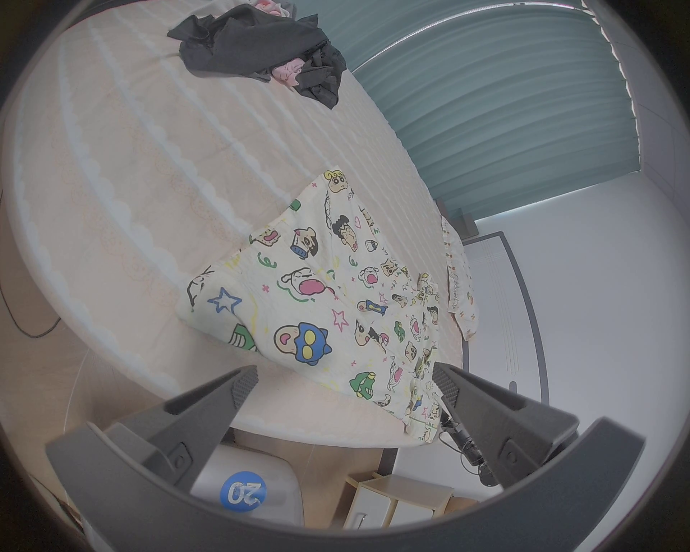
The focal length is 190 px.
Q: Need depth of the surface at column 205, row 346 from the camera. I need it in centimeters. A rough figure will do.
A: That's 12 cm.
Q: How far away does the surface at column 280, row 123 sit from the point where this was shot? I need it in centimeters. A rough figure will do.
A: It's 25 cm away.
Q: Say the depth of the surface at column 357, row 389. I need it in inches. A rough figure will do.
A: About 9 in.
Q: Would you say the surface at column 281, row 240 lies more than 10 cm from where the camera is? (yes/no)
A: yes
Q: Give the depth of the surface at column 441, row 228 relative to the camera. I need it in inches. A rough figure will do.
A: It's roughly 44 in from the lens.
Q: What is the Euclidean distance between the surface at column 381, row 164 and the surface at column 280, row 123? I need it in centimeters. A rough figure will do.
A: It comes to 41 cm.
